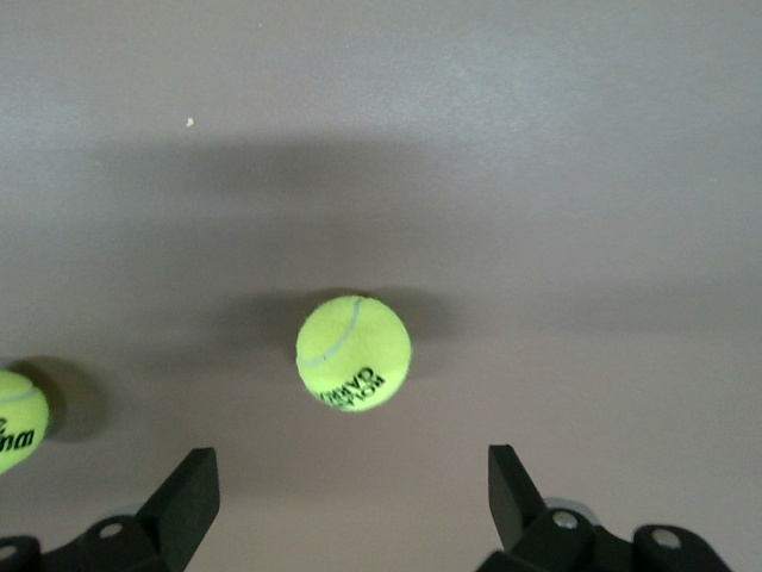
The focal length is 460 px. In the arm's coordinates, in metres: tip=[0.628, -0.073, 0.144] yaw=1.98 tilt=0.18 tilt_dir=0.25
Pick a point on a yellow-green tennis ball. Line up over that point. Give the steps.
Yellow-green tennis ball: at (353, 342)
Going straight down, the gripper lands at: (366, 349)
Error right in the image: about -0.007 m
Error up in the image: about 0.003 m
Image right, in the arm's axes = (cos(yaw), sin(yaw)) = (cos(1.98), sin(1.98)) = (-0.398, 0.917)
Image up, in the arm's axes = (-sin(yaw), cos(yaw)) = (-0.917, -0.398)
Move = error right * image right + error up * image up = -0.007 * (-0.398, 0.917) + 0.003 * (-0.917, -0.398) = (0.000, -0.008) m
Target = tip + move = (0.628, -0.073) + (0.000, -0.008) = (0.628, -0.081) m
Length of the move = sqrt(0.000^2 + (-0.008)^2) = 0.008 m
Lined up to begin with (within 0.02 m)? 0.008 < 0.02, so yes
